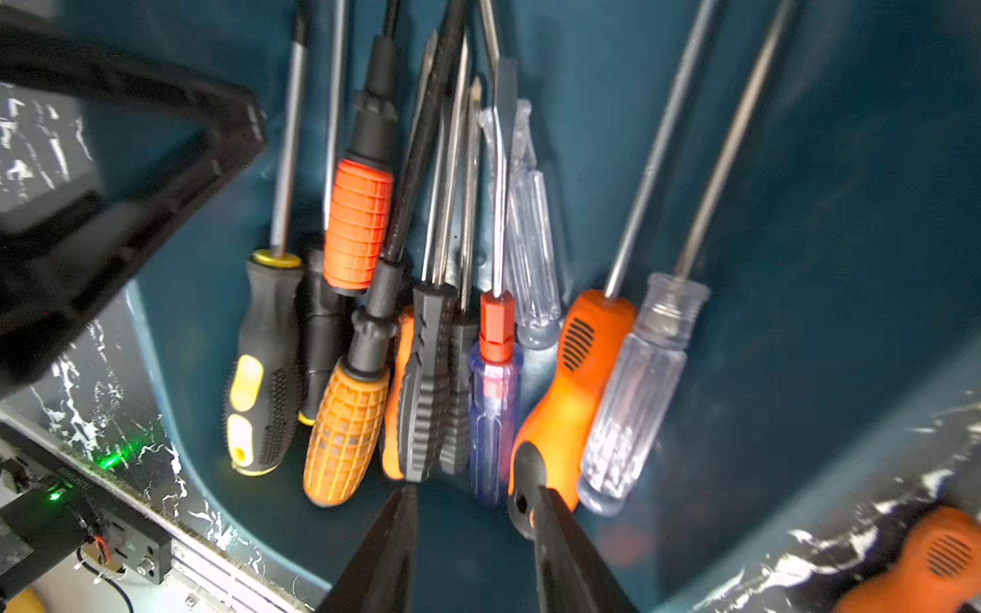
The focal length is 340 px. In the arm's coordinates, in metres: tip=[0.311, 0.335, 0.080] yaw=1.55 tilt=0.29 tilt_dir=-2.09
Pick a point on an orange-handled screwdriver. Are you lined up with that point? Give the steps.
Orange-handled screwdriver: pixel (573, 382)
Spot straight below the gripper: (506, 416)
Gap right in the picture ≈ 0.023 m
Gap up in the picture ≈ 0.021 m
Picture right, in the arm's axes = (cos(yaw), sin(yaw)) = (cos(1.55), sin(1.55)) = (0.021, 1.000)
Picture up, in the arm's axes = (-sin(yaw), cos(yaw)) = (-1.000, 0.021)
Move = gap right × picture right + gap up × picture up = 0.023 × (0.021, 1.000) + 0.021 × (-1.000, 0.021) = (-0.021, 0.023) m
New position = tip + move = (0.311, 0.335) + (-0.021, 0.023) = (0.290, 0.358) m
Distance to move = √((-0.021)² + 0.023²) = 0.031 m
Lined up (within 0.02 m)? 0.031 ≥ 0.02, so no
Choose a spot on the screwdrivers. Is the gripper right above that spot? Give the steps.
Screwdrivers: pixel (424, 345)
Spot straight below the gripper: (506, 416)
Gap right in the picture ≈ -0.030 m
Gap up in the picture ≈ 0.027 m
Picture right, in the arm's axes = (cos(yaw), sin(yaw)) = (cos(1.55), sin(1.55)) = (0.021, 1.000)
Picture up, in the arm's axes = (-sin(yaw), cos(yaw)) = (-1.000, 0.021)
Move = gap right × picture right + gap up × picture up = -0.030 × (0.021, 1.000) + 0.027 × (-1.000, 0.021) = (-0.028, -0.029) m
New position = tip + move = (0.311, 0.335) + (-0.028, -0.029) = (0.283, 0.306) m
Distance to move = √((-0.028)² + (-0.029)²) = 0.040 m
Lined up (within 0.02 m)? 0.040 ≥ 0.02, so no
